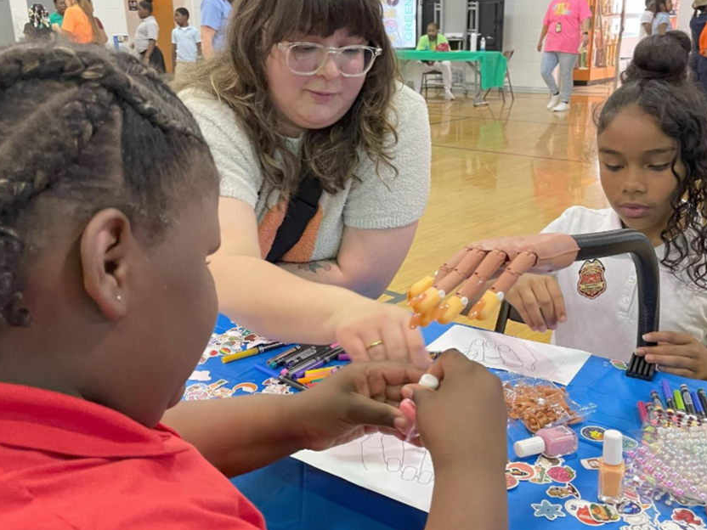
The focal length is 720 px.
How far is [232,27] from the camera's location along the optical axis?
1341 mm

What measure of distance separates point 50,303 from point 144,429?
0.42 feet

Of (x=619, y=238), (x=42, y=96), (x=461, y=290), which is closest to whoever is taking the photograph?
(x=42, y=96)

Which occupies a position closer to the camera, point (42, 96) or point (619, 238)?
point (42, 96)

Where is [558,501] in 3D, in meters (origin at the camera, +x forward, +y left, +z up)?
(0.87, -0.25, -0.29)

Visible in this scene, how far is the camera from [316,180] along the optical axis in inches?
55.9

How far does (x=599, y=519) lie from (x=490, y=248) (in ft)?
1.14

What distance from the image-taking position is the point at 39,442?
0.50 m

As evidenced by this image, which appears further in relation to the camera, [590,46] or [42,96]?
[590,46]

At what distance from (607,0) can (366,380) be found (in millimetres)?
11646

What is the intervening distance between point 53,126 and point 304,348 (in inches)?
33.4

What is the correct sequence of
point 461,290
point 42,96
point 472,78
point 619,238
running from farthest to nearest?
point 472,78 > point 619,238 > point 461,290 > point 42,96

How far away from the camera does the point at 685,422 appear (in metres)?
1.01

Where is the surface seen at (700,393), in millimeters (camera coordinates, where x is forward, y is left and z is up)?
(1089, -535, -199)

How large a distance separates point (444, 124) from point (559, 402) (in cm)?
713

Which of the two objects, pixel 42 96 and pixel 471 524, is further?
pixel 471 524

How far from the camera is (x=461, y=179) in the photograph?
5.31m

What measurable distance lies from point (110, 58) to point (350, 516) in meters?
0.65

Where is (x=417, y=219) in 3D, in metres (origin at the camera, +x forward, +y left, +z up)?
(1.55, -0.14, 0.10)

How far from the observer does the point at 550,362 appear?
1238mm

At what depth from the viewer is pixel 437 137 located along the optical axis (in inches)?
281

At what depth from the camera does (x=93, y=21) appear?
252 inches

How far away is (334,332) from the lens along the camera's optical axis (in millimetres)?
1025
